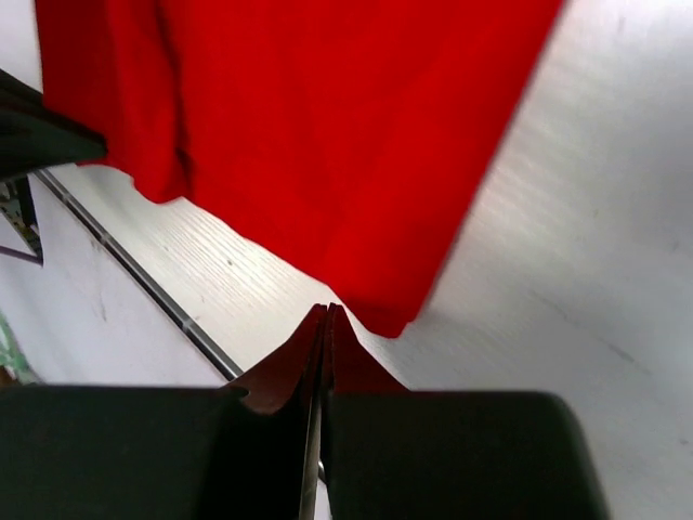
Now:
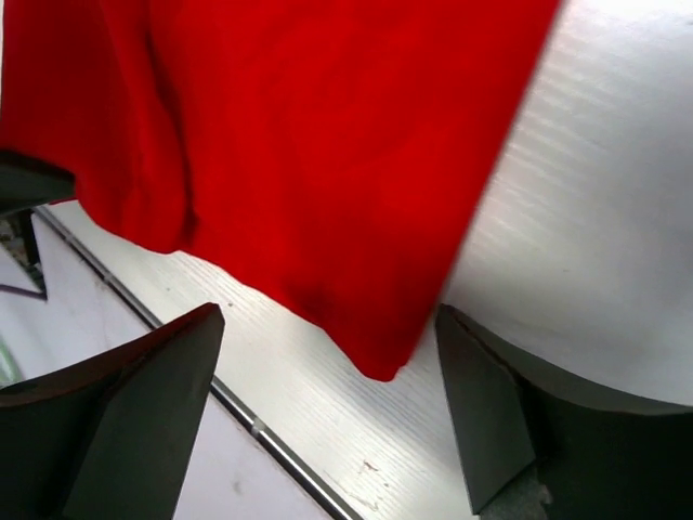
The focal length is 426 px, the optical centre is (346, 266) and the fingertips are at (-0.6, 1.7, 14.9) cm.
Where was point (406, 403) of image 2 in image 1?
[411, 365]
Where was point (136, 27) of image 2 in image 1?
out of view
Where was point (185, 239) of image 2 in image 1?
[185, 189]
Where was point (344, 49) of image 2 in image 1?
out of view
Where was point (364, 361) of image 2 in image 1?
[369, 318]
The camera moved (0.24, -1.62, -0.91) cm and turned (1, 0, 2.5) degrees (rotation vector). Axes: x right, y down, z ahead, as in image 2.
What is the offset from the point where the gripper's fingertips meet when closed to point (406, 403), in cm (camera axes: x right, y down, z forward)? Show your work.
Match in image 1: (411, 365)
Lens distortion: small
Without the rotation = (411, 365) rotated by (-1, 0, -2.5) degrees = (416, 370)
Shift in y = 370 - 403 = -33 px
Pixels from centre = 370 - 266 = 104 px
Depth = (focal length * move down - pixels from centre * move ahead) / shift = (426 * (-1.62) - 104 * (-0.91)) / (-33) = (-690.12 - (-94.64)) / (-33) = -595.48 / (-33) = 18.0 cm
Right of the camera = (x - centre x) * depth / focal length = (406 - 346) * 18.0 / 426 = 2.5 cm
Down from the camera = (y - centre y) * depth / focal length = (403 - 266) * 18.0 / 426 = 5.8 cm
From the fingertips = (right, down, depth) - fingertips = (2.5, 5.8, 18.0) - (-0.6, 1.7, 14.9) = (3.1, 4.1, 3.1) cm
Between the fingers? no
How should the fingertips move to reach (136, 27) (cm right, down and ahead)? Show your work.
Match in image 1: out of view, so can't triangulate
Depth by eye: about 17.4 cm
Right of the camera: about -8.7 cm
Down from the camera: about -9.9 cm
From the fingertips = (right, down, depth) - fingertips = (-8.7, -9.9, 17.4) - (-0.6, 1.7, 14.9) = (-8.1, -11.6, 2.5) cm
Between the fingers? no
